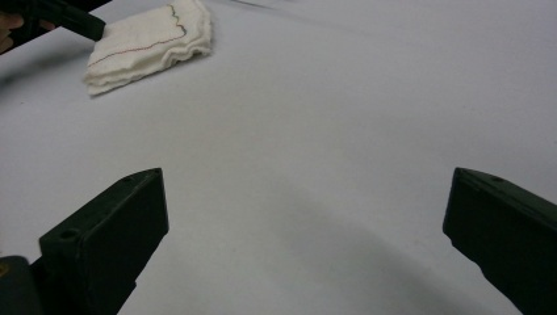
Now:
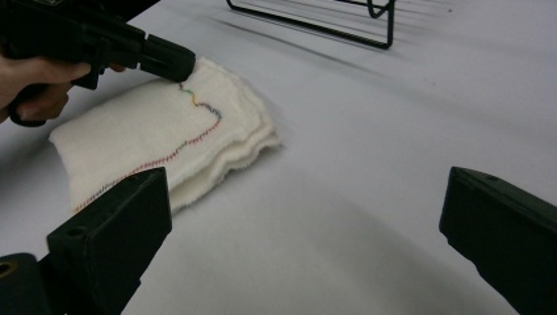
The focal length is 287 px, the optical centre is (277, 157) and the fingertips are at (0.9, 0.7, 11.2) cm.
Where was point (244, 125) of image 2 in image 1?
[187, 37]
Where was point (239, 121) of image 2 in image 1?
[190, 34]
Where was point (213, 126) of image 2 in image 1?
[178, 37]
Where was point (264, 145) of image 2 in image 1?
[196, 48]
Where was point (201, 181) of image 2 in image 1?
[156, 61]
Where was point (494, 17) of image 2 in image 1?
out of view
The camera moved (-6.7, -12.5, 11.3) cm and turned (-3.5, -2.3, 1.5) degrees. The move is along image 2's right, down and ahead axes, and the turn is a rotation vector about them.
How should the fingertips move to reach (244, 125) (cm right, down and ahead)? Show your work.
In image 1: (187, 37)
Lens distortion: small
Without the rotation = (187, 37) rotated by (3.5, 2.3, -1.5) degrees = (194, 20)
Disparity in y = 20 - 125 = -105 px
Pixels from centre = 20 - 157 = -137 px
Depth = (focal length × move down - pixels from centre × move ahead) / disparity = (287 × (-12.5) - (-137) × 11.3) / (-105) = (-3587.5 - (-1548.1)) / (-105) = -2039.4 / (-105) = 19.4 cm
Right of the camera = (x - centre x) × depth / focal length = (244 - 277) × 19.4 / 287 = -2.2 cm
Down from the camera = (y - centre y) × depth / focal length = (125 - 157) × 19.4 / 287 = -2.2 cm
Offset = (right, down, depth) - fingertips = (-2.2, -2.2, 19.4) - (0.9, 0.7, 11.2) = (-3.1, -2.9, 8.2) cm
Between the fingers? no
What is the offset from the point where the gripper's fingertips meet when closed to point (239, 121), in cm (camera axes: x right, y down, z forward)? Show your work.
In image 1: (190, 34)
Lens distortion: small
Without the rotation = (190, 34) rotated by (3.5, 2.3, -1.5) degrees = (197, 16)
Disparity in y = 16 - 121 = -105 px
Pixels from centre = 16 - 157 = -141 px
Depth = (focal length × move down - pixels from centre × move ahead) / disparity = (287 × (-12.5) - (-141) × 11.3) / (-105) = (-3587.5 - (-1593.3)) / (-105) = -1994.2 / (-105) = 19.0 cm
Right of the camera = (x - centre x) × depth / focal length = (239 - 277) × 19.0 / 287 = -2.5 cm
Down from the camera = (y - centre y) × depth / focal length = (121 - 157) × 19.0 / 287 = -2.4 cm
Offset = (right, down, depth) - fingertips = (-2.5, -2.4, 19.0) - (0.9, 0.7, 11.2) = (-3.4, -3.1, 7.8) cm
Between the fingers? no
